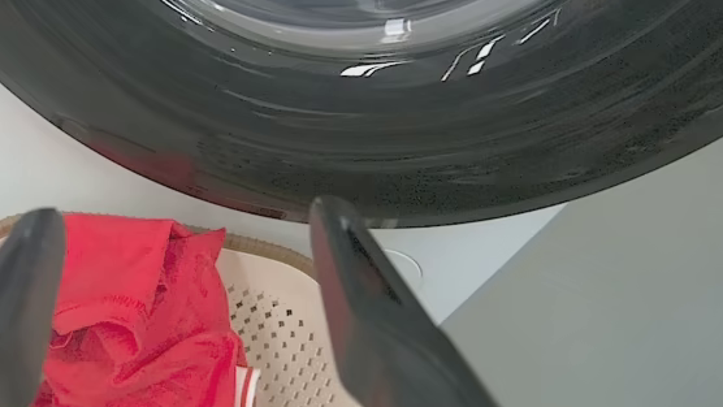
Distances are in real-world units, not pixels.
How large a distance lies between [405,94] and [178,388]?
0.685 ft

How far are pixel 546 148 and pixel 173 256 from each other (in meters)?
0.215

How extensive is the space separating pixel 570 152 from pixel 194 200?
0.795 feet

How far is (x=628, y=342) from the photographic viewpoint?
30.83 inches

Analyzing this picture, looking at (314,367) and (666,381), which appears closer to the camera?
(314,367)

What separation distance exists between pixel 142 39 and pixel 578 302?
62.0cm

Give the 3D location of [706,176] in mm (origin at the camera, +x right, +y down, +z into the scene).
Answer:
(530, -50, 1138)

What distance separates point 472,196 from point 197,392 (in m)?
0.192

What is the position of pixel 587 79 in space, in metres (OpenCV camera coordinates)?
(0.114, -0.065, 0.354)

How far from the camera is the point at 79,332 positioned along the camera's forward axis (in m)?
0.337

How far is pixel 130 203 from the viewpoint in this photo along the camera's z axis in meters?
0.444

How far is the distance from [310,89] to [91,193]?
19.1 cm

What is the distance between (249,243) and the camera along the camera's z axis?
0.454 metres

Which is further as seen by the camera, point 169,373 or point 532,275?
point 532,275

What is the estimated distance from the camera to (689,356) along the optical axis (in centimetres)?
81.4

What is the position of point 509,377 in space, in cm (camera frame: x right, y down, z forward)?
(13.1, 16.0, 66.9)

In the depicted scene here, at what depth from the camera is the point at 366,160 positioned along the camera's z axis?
377 mm

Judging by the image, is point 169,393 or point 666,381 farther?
point 666,381

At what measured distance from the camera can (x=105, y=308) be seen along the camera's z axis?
0.309 m

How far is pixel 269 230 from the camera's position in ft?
1.603

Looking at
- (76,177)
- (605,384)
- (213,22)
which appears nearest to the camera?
(213,22)

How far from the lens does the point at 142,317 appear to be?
315 mm

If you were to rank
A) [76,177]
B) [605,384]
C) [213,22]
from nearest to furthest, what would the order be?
[213,22] → [76,177] → [605,384]
